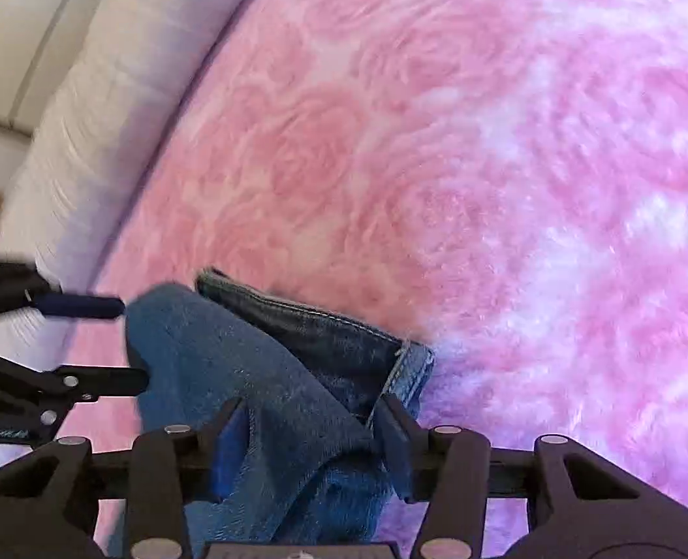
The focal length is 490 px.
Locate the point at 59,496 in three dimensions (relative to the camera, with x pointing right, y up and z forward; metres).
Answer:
(-0.045, -0.034, 0.062)

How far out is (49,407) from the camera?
6.19 inches

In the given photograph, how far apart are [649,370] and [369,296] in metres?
0.151

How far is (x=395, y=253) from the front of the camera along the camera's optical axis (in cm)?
25.8

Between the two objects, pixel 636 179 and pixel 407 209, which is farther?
pixel 407 209

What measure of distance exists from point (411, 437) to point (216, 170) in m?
0.371

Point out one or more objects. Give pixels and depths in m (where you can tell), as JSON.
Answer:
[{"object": "jeans", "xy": [275, 379]}, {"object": "blanket", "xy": [536, 117], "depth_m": 0.214}]

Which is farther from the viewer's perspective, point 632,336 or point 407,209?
point 407,209

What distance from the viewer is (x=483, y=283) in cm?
21.8

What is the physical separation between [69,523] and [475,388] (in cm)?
18.2

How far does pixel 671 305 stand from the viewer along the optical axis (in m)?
0.155

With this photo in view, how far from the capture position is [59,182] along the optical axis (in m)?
0.553

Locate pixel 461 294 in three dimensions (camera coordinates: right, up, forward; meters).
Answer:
(0.055, -0.007, 0.225)

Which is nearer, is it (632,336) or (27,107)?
(632,336)

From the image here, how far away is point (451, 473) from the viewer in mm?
80

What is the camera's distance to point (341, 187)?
299 millimetres

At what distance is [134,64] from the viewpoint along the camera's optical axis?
0.476 metres

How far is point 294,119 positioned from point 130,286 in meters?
0.280
